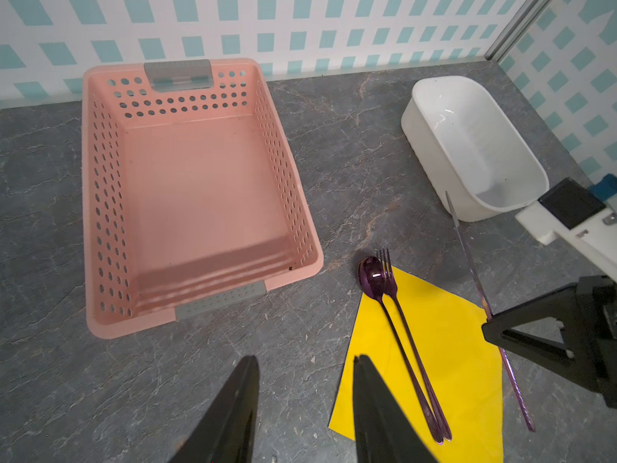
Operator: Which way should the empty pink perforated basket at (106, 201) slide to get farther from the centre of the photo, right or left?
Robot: left
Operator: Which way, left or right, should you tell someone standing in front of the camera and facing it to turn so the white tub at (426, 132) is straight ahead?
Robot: left
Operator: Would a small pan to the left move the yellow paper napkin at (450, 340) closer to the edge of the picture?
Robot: yes
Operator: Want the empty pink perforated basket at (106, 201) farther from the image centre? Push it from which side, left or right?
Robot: right
